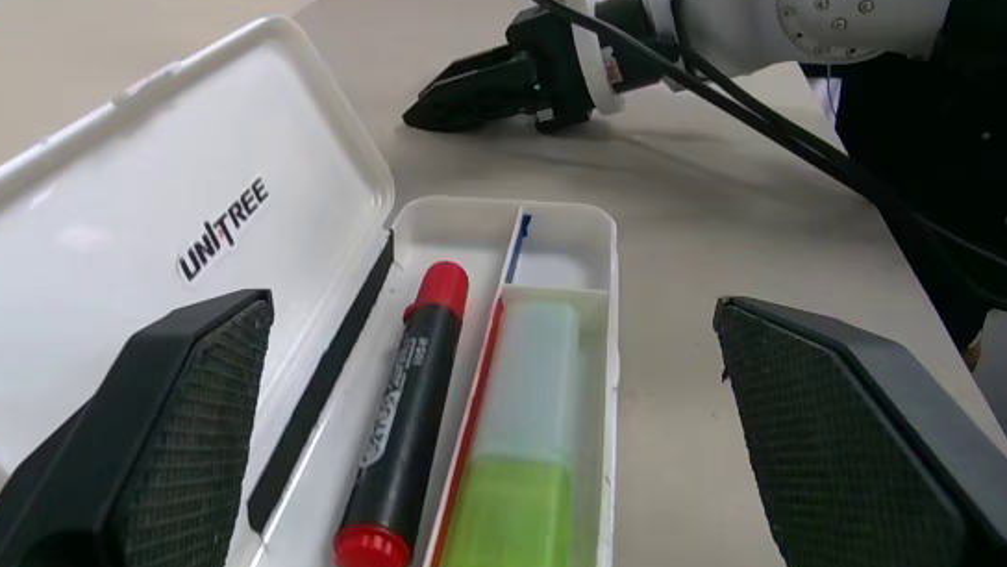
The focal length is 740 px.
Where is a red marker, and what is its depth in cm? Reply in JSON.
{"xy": [406, 419], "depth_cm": 20.6}
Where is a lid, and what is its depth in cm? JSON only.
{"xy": [134, 249], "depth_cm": 17.7}
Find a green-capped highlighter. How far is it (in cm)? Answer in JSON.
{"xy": [519, 491], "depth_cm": 18.6}
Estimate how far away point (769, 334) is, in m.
0.089
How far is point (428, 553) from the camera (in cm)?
18.0
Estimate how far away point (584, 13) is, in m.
0.348
